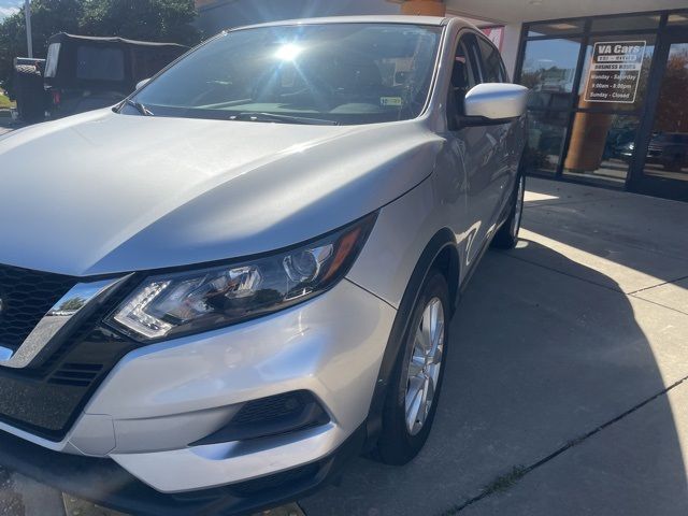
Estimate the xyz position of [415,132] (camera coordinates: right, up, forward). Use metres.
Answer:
(0.29, 0.51, 2.37)

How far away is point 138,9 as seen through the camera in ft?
89.0

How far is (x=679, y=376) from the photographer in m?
3.16

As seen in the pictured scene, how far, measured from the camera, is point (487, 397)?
288 centimetres

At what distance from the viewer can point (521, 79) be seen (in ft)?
36.0

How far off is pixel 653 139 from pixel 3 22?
31.6m

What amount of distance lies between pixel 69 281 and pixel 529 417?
6.93 ft

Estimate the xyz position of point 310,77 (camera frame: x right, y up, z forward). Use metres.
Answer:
(-0.17, 0.89, 2.86)

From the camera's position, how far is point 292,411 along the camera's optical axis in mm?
1608

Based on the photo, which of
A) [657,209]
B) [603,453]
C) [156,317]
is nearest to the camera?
[156,317]

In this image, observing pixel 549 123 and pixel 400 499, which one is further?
pixel 549 123

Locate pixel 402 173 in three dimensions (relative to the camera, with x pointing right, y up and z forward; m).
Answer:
(0.20, 0.29, 2.01)

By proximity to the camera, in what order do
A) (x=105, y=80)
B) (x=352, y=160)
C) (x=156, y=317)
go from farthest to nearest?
1. (x=105, y=80)
2. (x=352, y=160)
3. (x=156, y=317)

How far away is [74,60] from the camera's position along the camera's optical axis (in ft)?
31.4

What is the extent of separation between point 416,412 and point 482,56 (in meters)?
2.60

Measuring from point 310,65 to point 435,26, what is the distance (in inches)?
28.3

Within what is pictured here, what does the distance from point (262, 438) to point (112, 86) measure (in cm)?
983

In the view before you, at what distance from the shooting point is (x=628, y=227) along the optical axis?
686 centimetres

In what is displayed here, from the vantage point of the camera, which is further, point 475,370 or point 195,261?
point 475,370

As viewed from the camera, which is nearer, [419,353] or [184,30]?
[419,353]

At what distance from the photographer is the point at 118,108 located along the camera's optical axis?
10.1 ft

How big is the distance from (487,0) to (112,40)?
6.44 metres

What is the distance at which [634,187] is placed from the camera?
9250mm
